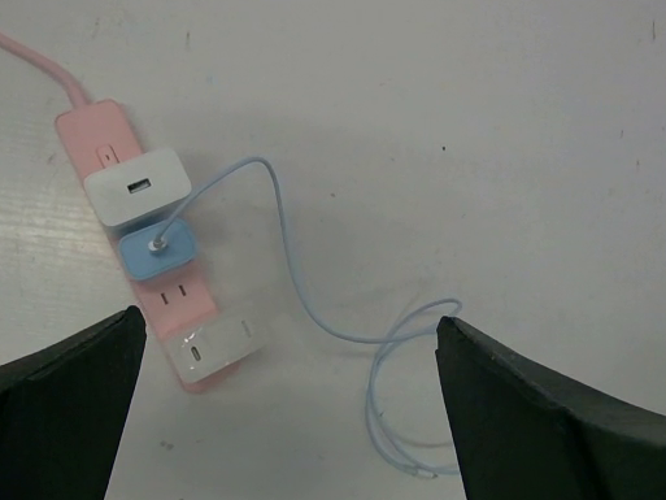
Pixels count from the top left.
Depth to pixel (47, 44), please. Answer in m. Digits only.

0.348

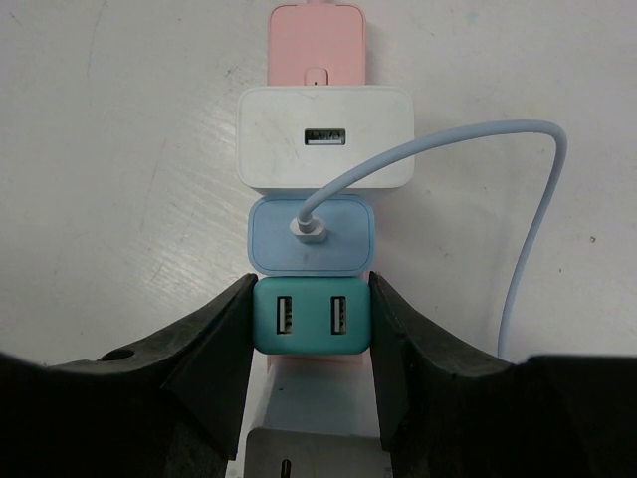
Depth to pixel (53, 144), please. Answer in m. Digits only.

0.200

